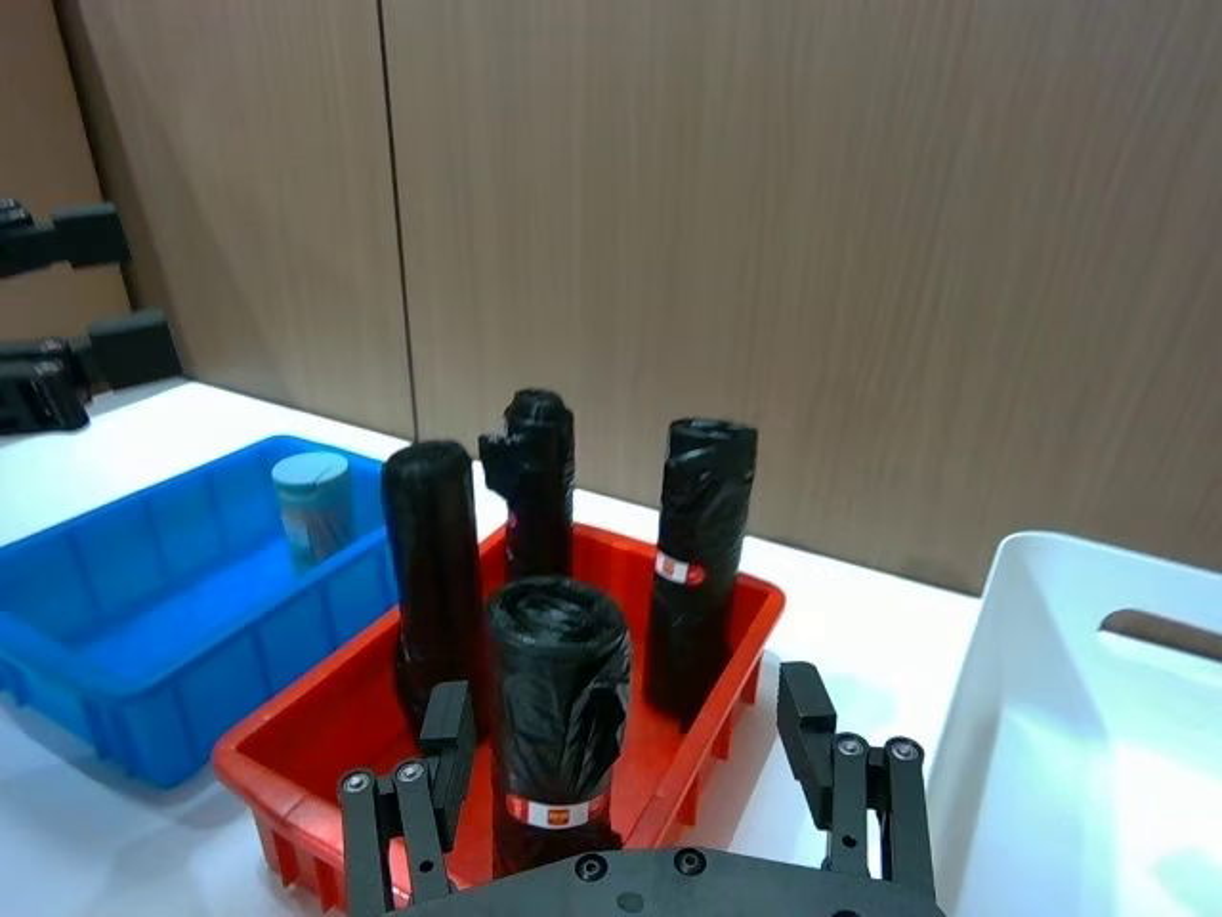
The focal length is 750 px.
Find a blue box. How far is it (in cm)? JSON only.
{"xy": [155, 595], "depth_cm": 49.9}
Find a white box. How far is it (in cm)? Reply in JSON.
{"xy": [1032, 652], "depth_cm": 41.4}
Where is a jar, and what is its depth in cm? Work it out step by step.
Location: (310, 501)
Edge pixels: (280, 516), (351, 500)
Size in the image = sqrt((351 - 280)^2 + (516 - 500)^2) = 73 px
True size: about 4.6 cm
Distance = focal length * true size / size in the image = 750 * 4.6 / 73 = 47.3 cm
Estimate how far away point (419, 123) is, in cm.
60.1
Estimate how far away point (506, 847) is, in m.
0.275
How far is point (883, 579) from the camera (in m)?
0.558
